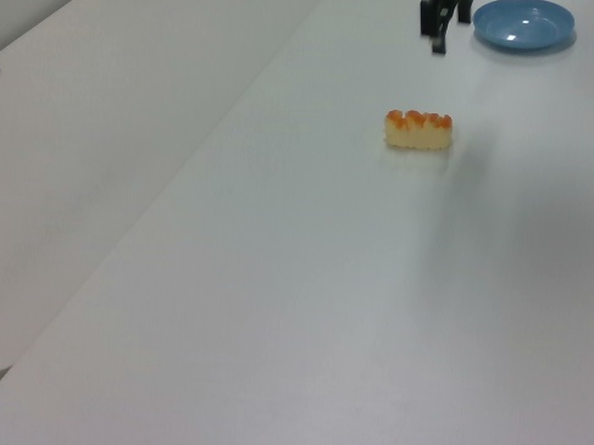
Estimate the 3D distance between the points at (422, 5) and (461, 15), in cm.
14.0
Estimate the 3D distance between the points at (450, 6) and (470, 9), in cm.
9.0
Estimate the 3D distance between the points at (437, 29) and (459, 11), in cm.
12.3
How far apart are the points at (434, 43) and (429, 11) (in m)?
0.06
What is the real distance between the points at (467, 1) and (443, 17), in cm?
9.0
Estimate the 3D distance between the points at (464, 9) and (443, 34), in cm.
9.8
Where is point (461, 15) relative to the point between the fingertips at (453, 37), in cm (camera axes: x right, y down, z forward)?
1.7, -3.7, 1.8
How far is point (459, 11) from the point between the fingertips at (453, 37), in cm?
4.7
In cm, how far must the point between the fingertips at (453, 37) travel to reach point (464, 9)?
4.9
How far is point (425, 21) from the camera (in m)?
1.07
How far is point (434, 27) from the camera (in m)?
1.07
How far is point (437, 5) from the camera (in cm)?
104.8
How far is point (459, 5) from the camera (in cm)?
116.3
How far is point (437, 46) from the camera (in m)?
1.11
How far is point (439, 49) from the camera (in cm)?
110.9
